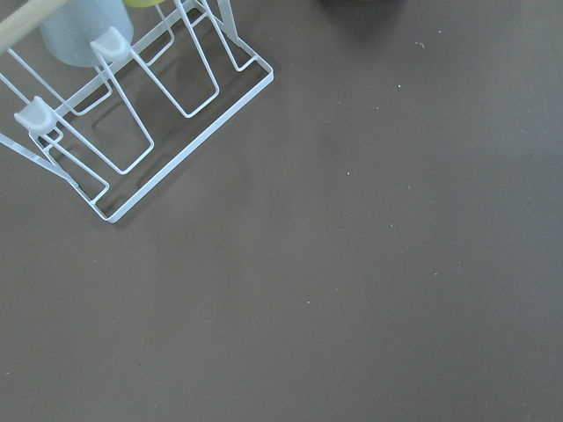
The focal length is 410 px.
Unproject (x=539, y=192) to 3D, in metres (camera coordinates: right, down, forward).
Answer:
(0.252, -0.021, 0.399)

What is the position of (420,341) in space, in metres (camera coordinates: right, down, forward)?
(0.125, 0.117, 0.372)

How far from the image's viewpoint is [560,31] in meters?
0.439

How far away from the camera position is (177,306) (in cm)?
38.5

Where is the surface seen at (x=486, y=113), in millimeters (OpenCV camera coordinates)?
(210, -102, 419)

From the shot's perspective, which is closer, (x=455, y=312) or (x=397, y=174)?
(x=455, y=312)

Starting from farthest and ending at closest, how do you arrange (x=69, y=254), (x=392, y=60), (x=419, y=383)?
(x=392, y=60)
(x=69, y=254)
(x=419, y=383)

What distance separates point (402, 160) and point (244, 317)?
0.716 ft

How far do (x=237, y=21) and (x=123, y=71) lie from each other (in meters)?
0.136

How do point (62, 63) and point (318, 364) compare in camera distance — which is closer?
point (318, 364)

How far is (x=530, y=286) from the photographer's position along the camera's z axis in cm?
38.0

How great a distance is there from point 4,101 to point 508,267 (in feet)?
1.785

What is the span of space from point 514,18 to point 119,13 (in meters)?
0.405

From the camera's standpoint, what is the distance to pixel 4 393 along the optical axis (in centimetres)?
37.2

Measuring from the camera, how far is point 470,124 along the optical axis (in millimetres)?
418

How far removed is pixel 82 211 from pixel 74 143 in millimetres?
75

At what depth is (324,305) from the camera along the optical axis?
38.1 cm

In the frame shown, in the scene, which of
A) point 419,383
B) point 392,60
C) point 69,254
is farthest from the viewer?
point 392,60

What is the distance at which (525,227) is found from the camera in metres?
0.392

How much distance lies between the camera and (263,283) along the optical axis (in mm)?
388

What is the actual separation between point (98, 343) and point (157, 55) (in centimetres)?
30.1

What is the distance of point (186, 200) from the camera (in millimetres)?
408

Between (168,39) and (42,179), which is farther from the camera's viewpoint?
(168,39)
